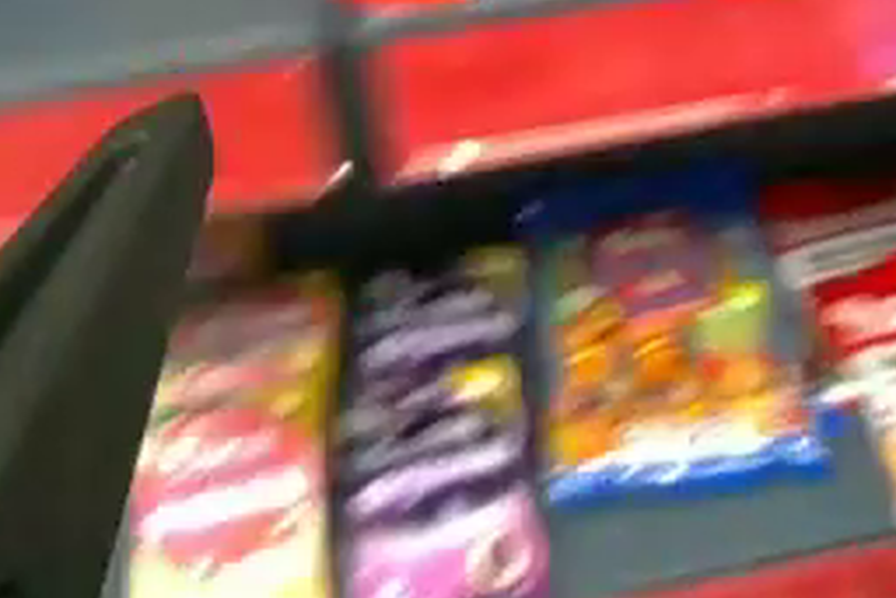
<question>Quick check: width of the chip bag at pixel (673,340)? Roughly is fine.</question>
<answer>0.16 m</answer>
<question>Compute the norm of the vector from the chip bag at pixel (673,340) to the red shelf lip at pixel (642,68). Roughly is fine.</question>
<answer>0.40 m</answer>
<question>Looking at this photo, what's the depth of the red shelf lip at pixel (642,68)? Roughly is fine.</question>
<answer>0.34 m</answer>
